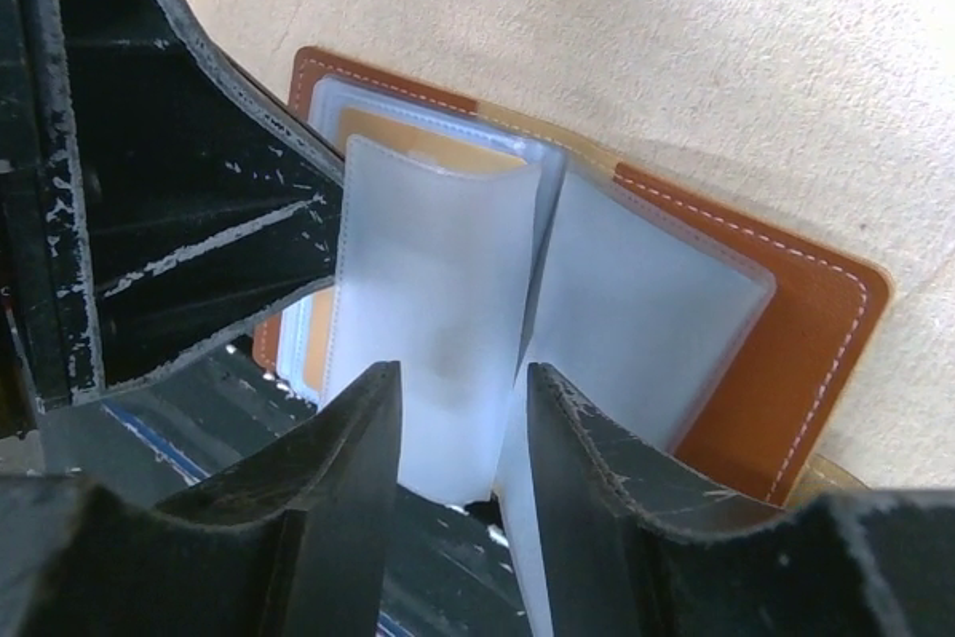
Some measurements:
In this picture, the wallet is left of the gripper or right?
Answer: Right.
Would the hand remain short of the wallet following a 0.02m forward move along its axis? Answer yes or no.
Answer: Yes.
